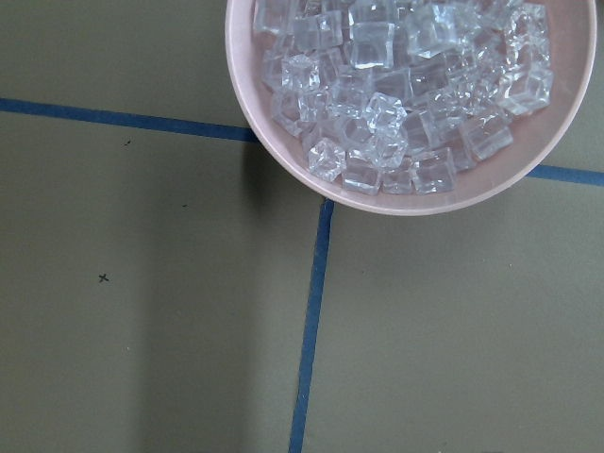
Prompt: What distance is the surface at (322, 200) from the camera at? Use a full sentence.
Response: From the viewpoint of this photo, the surface at (322, 200) is 33.8 cm away.

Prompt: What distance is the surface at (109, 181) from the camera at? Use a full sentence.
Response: From the viewpoint of this photo, the surface at (109, 181) is 34.1 cm away.

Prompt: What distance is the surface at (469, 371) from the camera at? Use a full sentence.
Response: From the viewpoint of this photo, the surface at (469, 371) is 33.9 cm away.

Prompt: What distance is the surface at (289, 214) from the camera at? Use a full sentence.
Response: From the viewpoint of this photo, the surface at (289, 214) is 33.9 cm away.

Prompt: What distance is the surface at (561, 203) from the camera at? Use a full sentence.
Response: From the viewpoint of this photo, the surface at (561, 203) is 33.4 cm away.

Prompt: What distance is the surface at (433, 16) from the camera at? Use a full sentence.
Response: From the viewpoint of this photo, the surface at (433, 16) is 26.2 cm away.

